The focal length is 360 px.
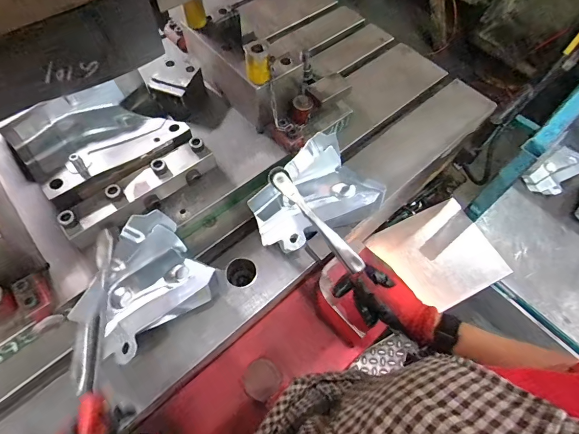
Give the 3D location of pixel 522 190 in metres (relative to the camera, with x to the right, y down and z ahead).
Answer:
(0.767, -0.088, 1.165)

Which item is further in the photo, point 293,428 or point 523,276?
point 523,276

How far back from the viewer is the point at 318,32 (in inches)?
35.64

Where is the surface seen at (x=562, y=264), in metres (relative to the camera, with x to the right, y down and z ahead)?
(0.797, 0.139, 1.038)

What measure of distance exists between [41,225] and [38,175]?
82 millimetres

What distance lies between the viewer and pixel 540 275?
1.01m

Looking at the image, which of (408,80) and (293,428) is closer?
(293,428)

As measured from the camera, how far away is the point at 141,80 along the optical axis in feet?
2.21

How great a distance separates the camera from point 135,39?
1.393 ft

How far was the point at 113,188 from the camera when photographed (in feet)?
1.83

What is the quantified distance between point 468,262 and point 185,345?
651 millimetres

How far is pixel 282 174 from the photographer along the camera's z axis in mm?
461

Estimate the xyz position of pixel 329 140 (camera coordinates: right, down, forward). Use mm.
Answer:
(69, -134, 617)

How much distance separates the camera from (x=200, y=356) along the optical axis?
561 mm

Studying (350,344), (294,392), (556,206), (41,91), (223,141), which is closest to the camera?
(41,91)

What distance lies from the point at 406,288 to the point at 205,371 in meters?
0.33

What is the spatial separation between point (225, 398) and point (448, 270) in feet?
1.83

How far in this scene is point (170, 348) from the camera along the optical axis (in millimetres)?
546

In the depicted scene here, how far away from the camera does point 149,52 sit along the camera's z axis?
0.45m

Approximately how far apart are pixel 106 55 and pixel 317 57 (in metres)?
0.58

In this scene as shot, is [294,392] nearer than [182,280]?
Yes

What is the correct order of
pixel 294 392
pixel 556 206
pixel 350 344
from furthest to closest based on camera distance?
pixel 556 206 > pixel 350 344 > pixel 294 392

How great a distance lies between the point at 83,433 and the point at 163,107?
545 mm
